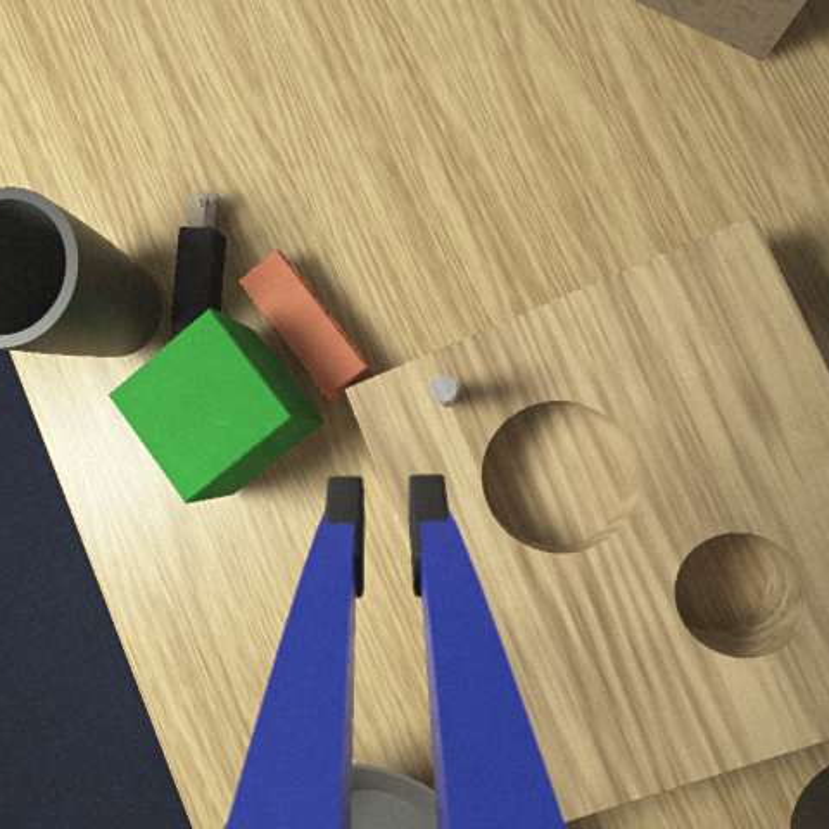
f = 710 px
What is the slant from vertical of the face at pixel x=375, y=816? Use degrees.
90
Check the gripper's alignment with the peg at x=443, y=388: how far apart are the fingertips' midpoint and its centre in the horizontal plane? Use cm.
3
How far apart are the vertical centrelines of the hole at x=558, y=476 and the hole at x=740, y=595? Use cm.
7
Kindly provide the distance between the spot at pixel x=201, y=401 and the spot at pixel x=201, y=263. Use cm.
7
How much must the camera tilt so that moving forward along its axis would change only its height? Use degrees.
6
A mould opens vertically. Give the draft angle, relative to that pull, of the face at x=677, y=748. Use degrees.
90
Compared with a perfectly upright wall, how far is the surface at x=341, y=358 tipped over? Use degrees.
90
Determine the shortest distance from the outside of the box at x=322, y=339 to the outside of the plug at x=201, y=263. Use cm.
1
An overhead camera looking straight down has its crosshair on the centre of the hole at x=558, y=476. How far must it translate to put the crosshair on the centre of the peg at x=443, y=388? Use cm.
4
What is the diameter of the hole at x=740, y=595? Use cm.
4
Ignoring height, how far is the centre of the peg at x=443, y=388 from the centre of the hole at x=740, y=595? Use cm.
11
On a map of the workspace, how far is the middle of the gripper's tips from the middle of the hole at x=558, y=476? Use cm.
4
